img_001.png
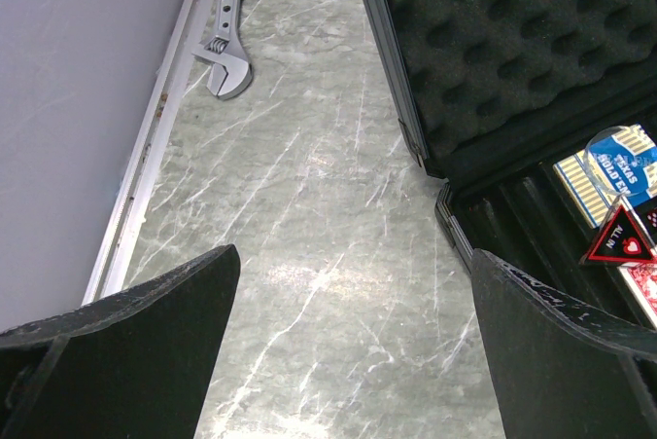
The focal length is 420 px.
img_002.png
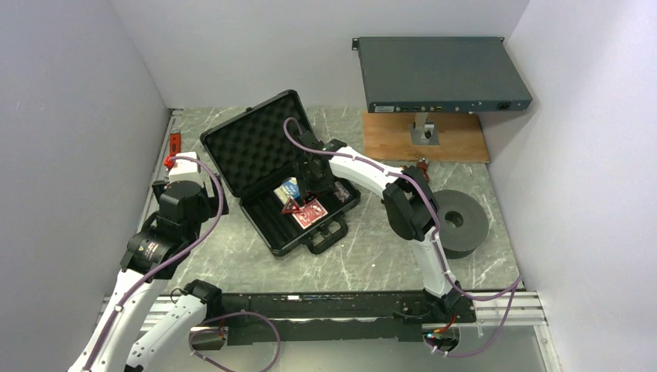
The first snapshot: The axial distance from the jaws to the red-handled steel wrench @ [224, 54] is 32.4 cm.
